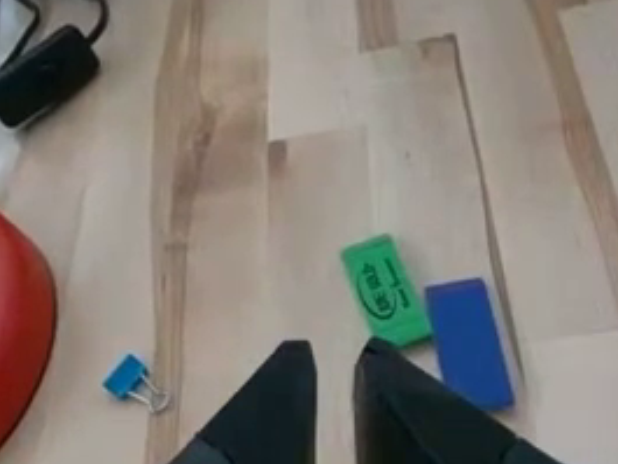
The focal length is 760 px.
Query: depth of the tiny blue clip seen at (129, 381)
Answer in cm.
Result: Around 27.5 centimetres.
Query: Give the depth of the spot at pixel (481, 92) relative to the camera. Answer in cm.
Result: Around 32.1 centimetres.
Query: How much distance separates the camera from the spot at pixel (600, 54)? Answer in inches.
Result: Around 12.5 inches.
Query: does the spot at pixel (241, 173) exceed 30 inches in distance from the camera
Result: Nope.
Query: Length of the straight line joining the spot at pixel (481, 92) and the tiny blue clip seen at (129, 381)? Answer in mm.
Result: Around 184 millimetres.
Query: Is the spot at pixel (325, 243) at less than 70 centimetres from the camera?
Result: Yep.
